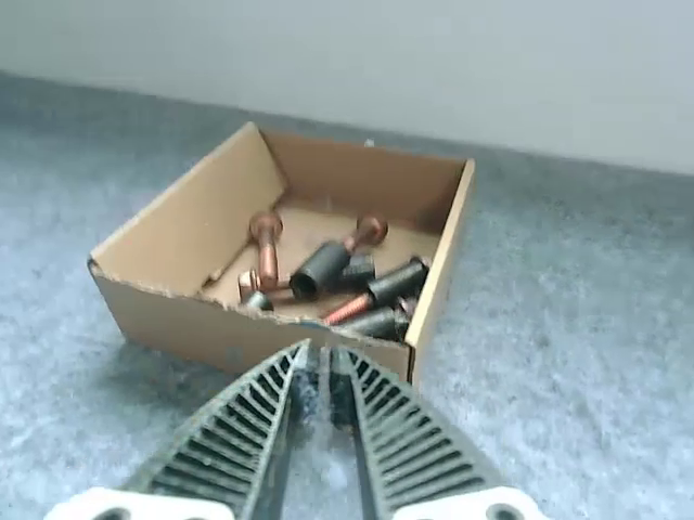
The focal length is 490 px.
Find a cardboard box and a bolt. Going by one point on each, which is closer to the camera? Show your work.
Cardboard box: pixel (165, 271), depth ~ 25.2 cm
Bolt: pixel (370, 232), depth ~ 29.8 cm
Compare the depths: 25.2 < 29.8
Closer to the camera: cardboard box
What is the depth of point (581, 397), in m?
0.224
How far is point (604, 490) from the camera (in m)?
0.191
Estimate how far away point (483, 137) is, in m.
0.417
